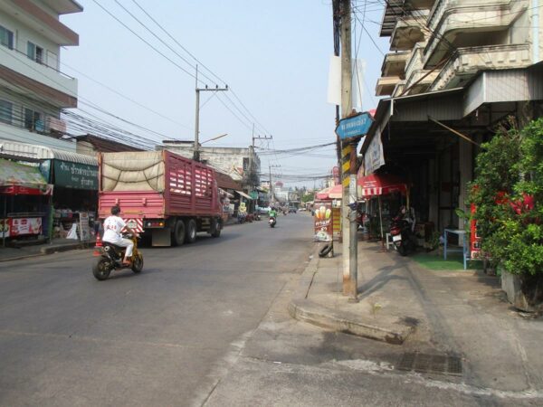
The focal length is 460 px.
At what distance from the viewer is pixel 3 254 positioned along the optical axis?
45.1 ft

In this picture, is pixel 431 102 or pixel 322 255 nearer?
pixel 431 102

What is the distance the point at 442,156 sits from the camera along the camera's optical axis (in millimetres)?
15766

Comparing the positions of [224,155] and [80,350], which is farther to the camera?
[224,155]

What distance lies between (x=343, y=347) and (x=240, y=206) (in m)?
42.6

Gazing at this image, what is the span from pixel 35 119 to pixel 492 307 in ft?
86.2

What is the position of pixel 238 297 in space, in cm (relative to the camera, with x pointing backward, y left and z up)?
(-832, 59, -169)

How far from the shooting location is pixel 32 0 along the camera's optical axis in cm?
2578

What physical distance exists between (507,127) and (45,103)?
2479 cm

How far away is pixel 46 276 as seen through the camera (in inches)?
400

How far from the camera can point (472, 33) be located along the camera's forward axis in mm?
13547

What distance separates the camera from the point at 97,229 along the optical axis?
18.6 meters

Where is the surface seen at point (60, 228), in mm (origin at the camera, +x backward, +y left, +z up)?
(-18562, 8482, -999)

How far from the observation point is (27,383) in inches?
163

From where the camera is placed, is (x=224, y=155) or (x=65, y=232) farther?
(x=224, y=155)

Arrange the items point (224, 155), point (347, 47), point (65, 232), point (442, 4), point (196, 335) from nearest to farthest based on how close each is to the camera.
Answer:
point (196, 335) → point (347, 47) → point (442, 4) → point (65, 232) → point (224, 155)

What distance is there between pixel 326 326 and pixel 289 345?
97 centimetres

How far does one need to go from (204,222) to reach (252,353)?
53.9 ft

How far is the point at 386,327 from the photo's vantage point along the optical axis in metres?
5.78

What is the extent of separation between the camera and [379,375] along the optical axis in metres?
4.55

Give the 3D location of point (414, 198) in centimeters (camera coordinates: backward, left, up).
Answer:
(-2000, -616, 22)

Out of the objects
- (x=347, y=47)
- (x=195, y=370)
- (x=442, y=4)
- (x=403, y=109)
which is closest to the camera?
(x=195, y=370)

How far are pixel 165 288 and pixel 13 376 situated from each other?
4.58 meters
